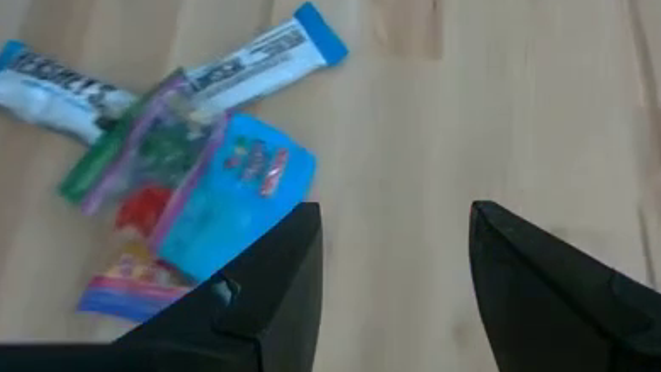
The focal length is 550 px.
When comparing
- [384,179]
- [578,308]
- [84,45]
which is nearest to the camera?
[578,308]

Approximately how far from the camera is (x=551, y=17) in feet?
0.89

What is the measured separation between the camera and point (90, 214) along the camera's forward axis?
0.24 meters

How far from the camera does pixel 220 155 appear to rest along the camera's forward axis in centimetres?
22.7

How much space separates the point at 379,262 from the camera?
0.23 metres

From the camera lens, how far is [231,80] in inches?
9.88

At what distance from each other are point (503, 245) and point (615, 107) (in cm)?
20.2

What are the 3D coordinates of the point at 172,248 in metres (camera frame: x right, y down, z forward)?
(-0.061, 0.024, 0.220)

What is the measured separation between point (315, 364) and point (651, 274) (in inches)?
5.64

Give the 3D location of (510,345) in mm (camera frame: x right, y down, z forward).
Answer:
(29, 25, 89)

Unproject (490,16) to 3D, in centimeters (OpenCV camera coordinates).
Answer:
(8.2, -8.7, 27.3)

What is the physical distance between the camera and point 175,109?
23.5 cm

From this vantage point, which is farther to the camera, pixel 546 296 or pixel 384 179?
pixel 384 179

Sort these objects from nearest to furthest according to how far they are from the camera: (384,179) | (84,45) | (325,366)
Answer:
(325,366)
(384,179)
(84,45)

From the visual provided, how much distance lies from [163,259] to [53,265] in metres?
0.05

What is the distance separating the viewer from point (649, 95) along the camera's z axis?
0.837 feet

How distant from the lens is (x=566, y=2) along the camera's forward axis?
0.901ft

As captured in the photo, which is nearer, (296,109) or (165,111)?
(165,111)

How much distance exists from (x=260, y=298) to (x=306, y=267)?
13 mm

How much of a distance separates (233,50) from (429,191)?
116mm

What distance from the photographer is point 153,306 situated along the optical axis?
0.22 m

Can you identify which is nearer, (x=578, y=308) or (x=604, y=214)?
(x=578, y=308)

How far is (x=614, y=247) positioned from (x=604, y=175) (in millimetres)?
32
